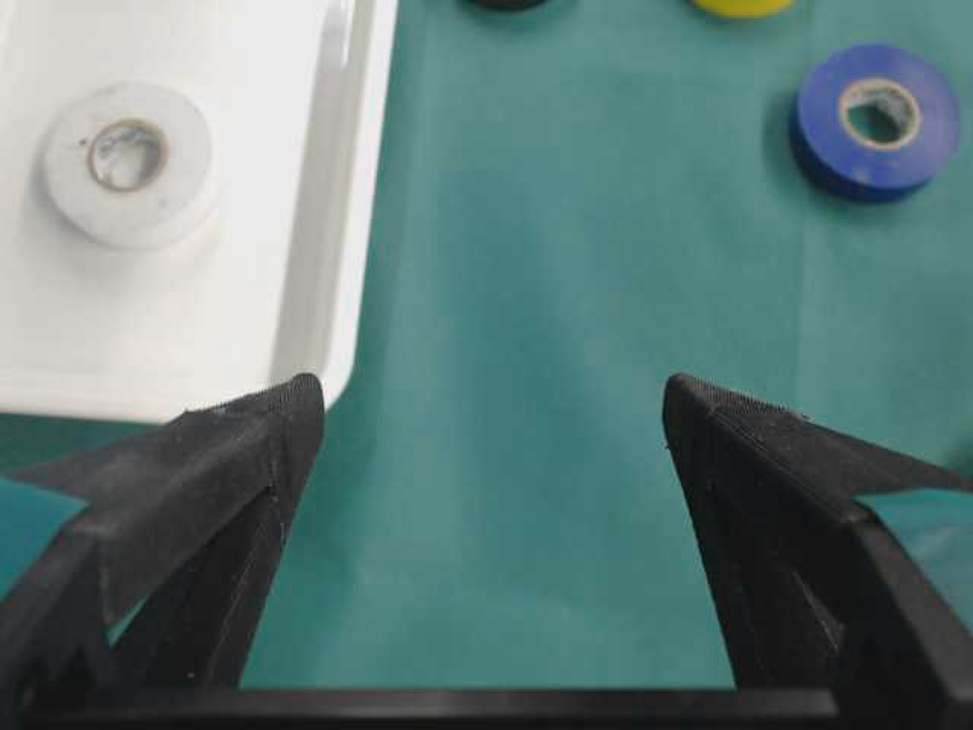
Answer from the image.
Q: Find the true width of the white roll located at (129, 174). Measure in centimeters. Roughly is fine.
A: 8 centimeters
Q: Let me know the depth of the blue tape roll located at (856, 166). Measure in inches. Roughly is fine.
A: 17 inches
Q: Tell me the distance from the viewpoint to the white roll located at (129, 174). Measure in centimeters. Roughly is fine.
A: 45 centimeters
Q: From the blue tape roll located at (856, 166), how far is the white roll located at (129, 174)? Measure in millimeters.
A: 337 millimeters
